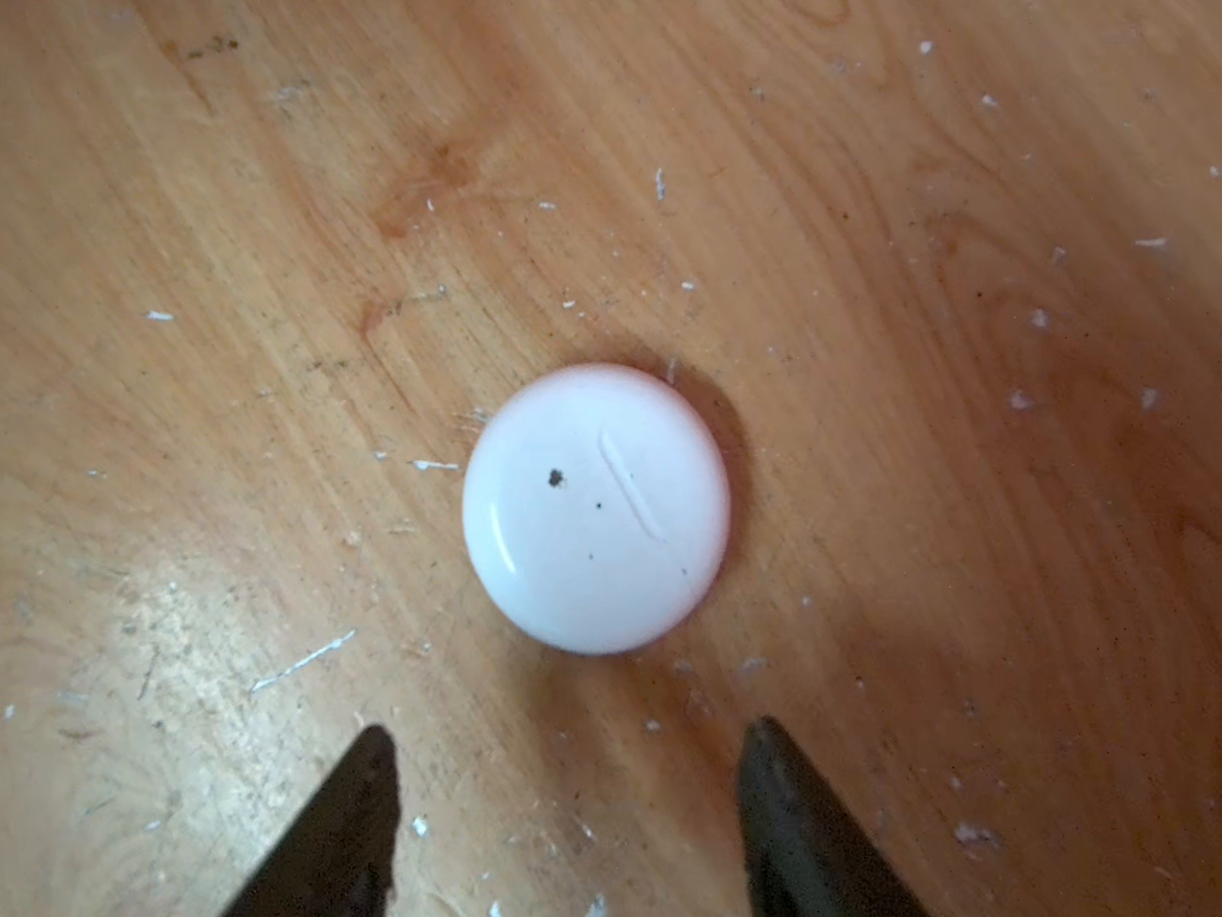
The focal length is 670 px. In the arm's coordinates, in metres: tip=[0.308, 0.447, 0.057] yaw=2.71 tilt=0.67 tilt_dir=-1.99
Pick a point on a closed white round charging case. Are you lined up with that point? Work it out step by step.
Closed white round charging case: at (596, 510)
Going straight down, the gripper lands at: (566, 689)
Error right in the picture ≈ 0.006 m
Error up in the picture ≈ 0.032 m
Picture right, in the arm's axes = (cos(yaw), sin(yaw)) = (cos(2.71), sin(2.71)) = (-0.908, 0.418)
Picture up, in the arm's axes = (-sin(yaw), cos(yaw)) = (-0.418, -0.908)
Move = error right · picture right + error up · picture up = 0.006 · (-0.908, 0.418) + 0.032 · (-0.418, -0.908) = (-0.019, -0.027) m
Goal = tip + move = (0.308, 0.447) + (-0.019, -0.027) = (0.289, 0.420) m
Distance to move = √((-0.019)² + (-0.027)²) = 0.033 m
Lined up (within 0.02 m)? 0.033 ≥ 0.02, so no
